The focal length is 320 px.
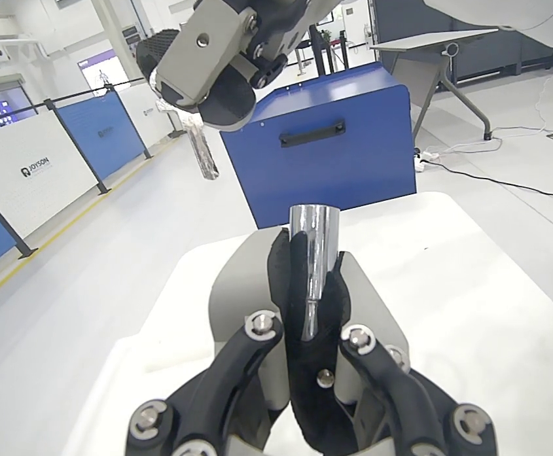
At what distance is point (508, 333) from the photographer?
30.9cm

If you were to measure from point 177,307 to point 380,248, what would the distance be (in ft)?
1.214

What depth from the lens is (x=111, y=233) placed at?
2.891 metres

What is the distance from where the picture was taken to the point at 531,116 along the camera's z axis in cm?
241.7

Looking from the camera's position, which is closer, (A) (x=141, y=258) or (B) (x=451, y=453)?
(B) (x=451, y=453)

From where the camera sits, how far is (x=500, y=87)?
10.798 feet

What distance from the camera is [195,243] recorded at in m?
2.206

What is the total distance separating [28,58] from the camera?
5.247 m

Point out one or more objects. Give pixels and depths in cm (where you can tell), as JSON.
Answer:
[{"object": "key", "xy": [203, 147]}, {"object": "lock", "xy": [310, 262], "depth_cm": 11.5}]

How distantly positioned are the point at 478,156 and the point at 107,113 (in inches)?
183.82

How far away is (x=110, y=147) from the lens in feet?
15.040

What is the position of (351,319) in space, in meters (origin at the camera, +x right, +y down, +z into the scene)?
(0.023, 0.028, 0.091)

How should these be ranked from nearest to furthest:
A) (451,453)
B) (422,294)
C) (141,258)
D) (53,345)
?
(451,453) < (422,294) < (53,345) < (141,258)

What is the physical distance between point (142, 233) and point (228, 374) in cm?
280.8

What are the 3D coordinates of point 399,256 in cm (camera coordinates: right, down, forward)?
(20.0, 4.6, 49.2)

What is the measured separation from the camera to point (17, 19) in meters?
5.392

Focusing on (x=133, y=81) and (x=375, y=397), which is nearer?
(x=375, y=397)

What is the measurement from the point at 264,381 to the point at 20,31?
24.671 ft
